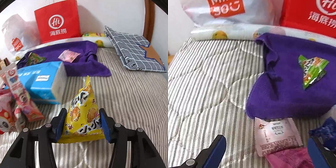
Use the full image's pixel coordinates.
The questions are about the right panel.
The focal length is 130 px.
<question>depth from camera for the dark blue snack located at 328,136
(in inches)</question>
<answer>5.7 inches</answer>
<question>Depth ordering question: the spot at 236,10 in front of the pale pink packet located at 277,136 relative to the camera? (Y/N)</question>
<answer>N</answer>
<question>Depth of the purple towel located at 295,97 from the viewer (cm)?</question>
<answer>22.7 centimetres</answer>
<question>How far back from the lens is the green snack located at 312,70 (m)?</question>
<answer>0.225 metres</answer>
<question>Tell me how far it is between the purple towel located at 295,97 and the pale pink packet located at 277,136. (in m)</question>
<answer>0.095 metres</answer>
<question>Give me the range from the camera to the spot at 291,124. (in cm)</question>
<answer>18.9 centimetres</answer>
